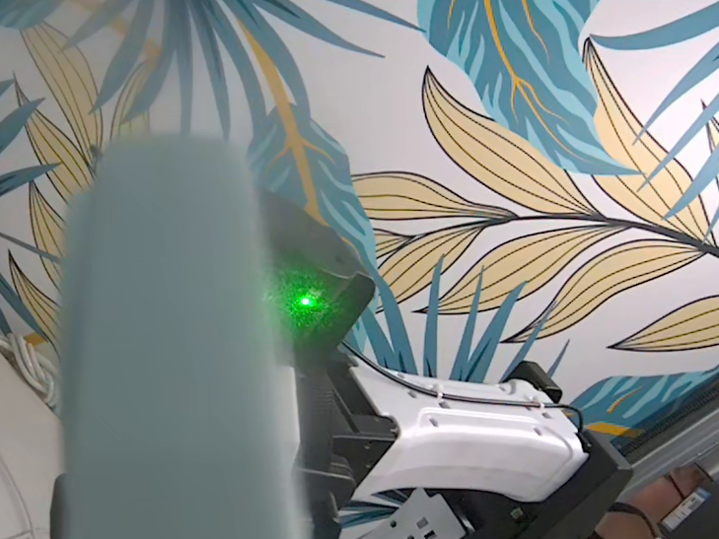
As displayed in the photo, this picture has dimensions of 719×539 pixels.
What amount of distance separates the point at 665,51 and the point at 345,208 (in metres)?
0.33

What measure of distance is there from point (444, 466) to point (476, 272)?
416 millimetres

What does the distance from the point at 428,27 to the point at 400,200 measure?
6.68 inches

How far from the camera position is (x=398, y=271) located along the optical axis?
2.666ft

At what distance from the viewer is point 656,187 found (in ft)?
2.69

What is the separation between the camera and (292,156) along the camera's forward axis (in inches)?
30.37

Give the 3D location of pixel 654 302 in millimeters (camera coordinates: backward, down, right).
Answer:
(-850, 37, 299)

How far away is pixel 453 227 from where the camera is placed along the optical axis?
0.81 m

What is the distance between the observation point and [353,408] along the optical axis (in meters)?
0.37

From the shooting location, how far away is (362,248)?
80.2 centimetres

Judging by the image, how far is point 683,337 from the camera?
2.830 ft

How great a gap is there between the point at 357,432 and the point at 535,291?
502 millimetres

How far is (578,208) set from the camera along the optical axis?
2.682ft

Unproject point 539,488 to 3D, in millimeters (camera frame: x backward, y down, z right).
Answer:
(-472, 133, 107)

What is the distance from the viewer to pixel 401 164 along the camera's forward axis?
2.580ft

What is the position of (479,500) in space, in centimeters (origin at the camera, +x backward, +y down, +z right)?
(-49.5, 15.0, 7.6)

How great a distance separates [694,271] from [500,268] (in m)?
0.19
